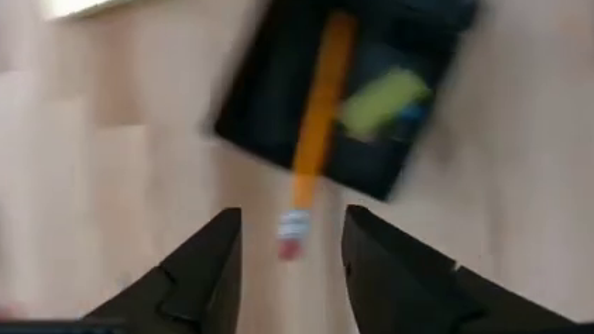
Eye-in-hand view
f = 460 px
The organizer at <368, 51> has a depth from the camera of 29.1 centimetres.
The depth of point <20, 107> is 29.7 centimetres.
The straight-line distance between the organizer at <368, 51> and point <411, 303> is 23.8 centimetres.
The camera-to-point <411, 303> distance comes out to 7.4 centimetres.
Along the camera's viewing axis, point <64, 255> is 30.4 centimetres out.
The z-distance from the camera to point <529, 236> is 29.8 centimetres.
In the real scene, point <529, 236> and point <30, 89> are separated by 34.1 centimetres, point to point.
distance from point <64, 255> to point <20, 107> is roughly 10.7 centimetres
